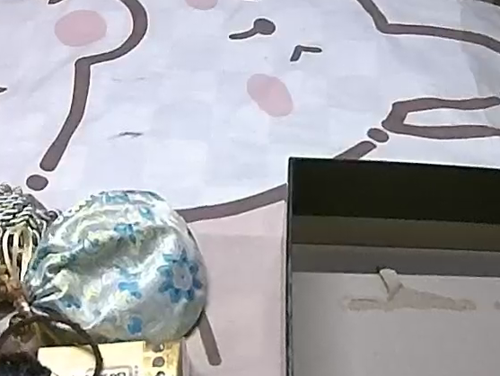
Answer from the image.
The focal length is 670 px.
**20 centimetres: is the blue-flowered satin pouch @ column 118, row 266 wider than that? Yes or no?**
no

**How far into the scene is the black glossy box @ column 461, row 308, counting from the camera, in cm?**
37.7 centimetres

